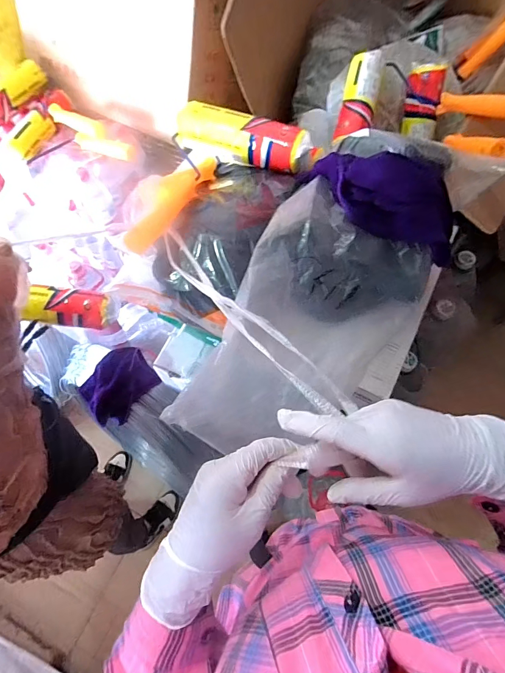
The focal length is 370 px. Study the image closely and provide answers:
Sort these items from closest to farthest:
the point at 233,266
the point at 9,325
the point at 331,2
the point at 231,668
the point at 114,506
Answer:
the point at 231,668 → the point at 9,325 → the point at 233,266 → the point at 114,506 → the point at 331,2

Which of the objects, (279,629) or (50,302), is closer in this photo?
(279,629)

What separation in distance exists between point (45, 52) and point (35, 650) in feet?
5.670

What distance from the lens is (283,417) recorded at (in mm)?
295

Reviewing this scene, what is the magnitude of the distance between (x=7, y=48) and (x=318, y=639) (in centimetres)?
140.4

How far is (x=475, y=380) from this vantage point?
1.214 m

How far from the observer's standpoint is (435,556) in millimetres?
259

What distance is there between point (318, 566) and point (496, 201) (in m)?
0.795

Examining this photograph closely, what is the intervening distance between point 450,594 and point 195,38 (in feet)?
3.119

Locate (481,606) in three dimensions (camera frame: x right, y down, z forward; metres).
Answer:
(0.140, 0.166, 0.217)

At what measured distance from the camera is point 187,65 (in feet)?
2.594

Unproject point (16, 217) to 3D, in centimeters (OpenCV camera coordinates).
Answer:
(-76.9, -38.1, 119.6)

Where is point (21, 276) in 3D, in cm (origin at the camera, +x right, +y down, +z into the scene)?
(-26.6, -6.7, 41.7)

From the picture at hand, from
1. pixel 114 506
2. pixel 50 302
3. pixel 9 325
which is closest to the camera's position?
pixel 9 325

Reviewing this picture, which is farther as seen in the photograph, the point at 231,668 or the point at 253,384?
the point at 253,384

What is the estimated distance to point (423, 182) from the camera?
51.5 cm

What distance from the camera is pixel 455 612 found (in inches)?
8.52

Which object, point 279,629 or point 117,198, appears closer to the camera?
point 279,629

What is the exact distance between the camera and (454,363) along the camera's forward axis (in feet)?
3.952

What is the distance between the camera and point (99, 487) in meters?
0.702

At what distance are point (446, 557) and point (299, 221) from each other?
1.364ft

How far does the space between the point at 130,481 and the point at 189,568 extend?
4.106 feet

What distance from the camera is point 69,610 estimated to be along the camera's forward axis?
116.7 centimetres
